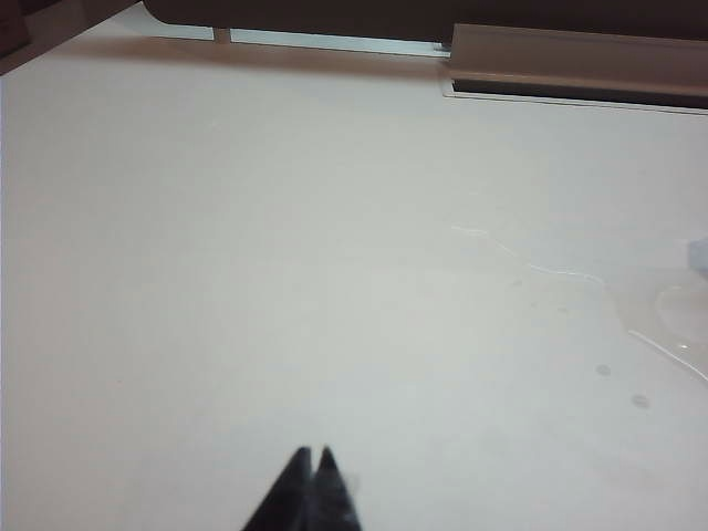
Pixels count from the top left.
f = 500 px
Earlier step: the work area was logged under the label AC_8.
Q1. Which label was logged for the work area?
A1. AC_8

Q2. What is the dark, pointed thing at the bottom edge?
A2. The gripper's fingertips

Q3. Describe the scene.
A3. A mostly bare, pale surface fills the view, with a clear wet-looking patch and a few small spots on the right. Dark brown parts run along the top edge, and a small piece of a pale bluish object shows at the right edge. The dark tips of a gripper point in from the bottom.

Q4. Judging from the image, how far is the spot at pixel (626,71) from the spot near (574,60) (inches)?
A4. 3 in

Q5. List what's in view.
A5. A pale surface, a clear wet-looking patch, dark brown parts along the top, part of a pale bluish object and dark gripper tips.

